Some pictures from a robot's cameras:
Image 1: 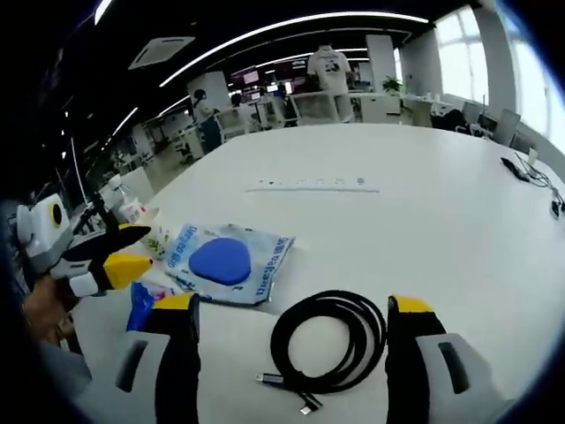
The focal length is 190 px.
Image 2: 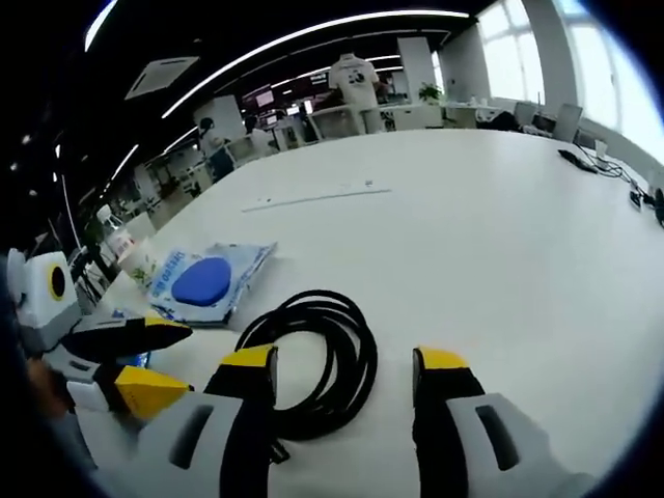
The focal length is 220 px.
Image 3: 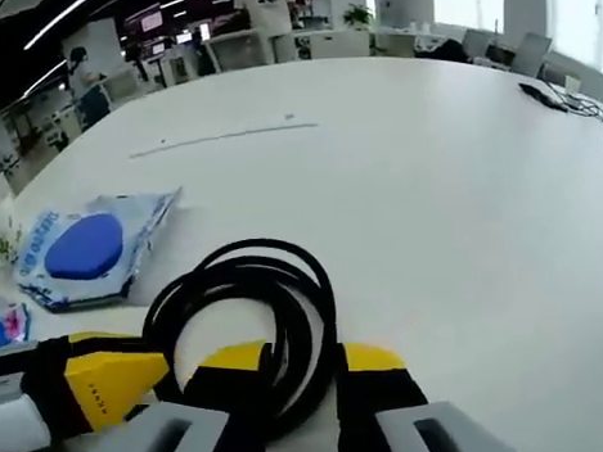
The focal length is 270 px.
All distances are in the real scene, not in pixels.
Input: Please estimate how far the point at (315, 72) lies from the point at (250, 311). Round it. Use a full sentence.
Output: The straight-line distance between the point at (315, 72) and the point at (250, 311) is 62 cm.
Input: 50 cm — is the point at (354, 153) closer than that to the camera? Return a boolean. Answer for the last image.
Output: true
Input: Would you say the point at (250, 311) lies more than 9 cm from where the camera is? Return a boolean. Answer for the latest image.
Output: true
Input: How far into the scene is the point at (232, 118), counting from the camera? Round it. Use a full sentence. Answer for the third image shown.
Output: From where the picture was taken, the point at (232, 118) is about 39 cm away.
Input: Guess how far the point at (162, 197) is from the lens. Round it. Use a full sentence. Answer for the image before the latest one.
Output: The point at (162, 197) appears at a camera distance of 410 cm.
